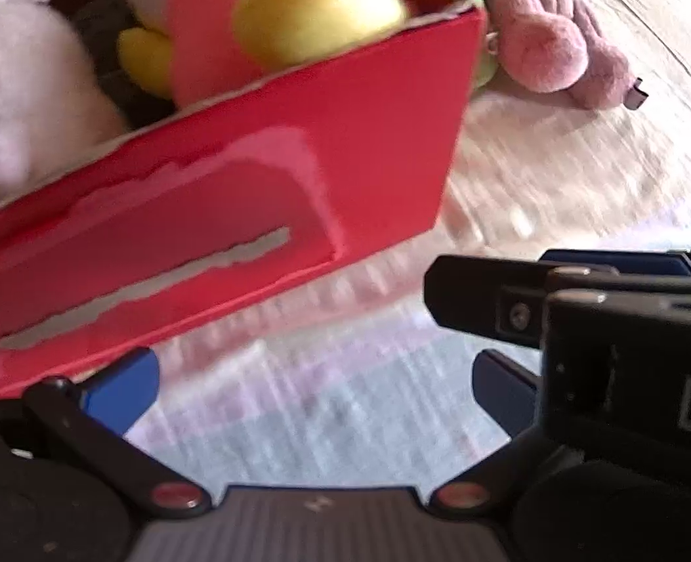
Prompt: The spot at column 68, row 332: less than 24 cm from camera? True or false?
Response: true

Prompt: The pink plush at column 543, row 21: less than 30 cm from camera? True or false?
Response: true

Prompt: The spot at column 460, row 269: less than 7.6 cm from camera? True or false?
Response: false

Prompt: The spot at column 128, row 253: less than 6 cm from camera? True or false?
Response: false

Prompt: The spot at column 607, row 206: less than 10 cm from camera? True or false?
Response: false

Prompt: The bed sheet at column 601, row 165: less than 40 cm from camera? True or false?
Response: true

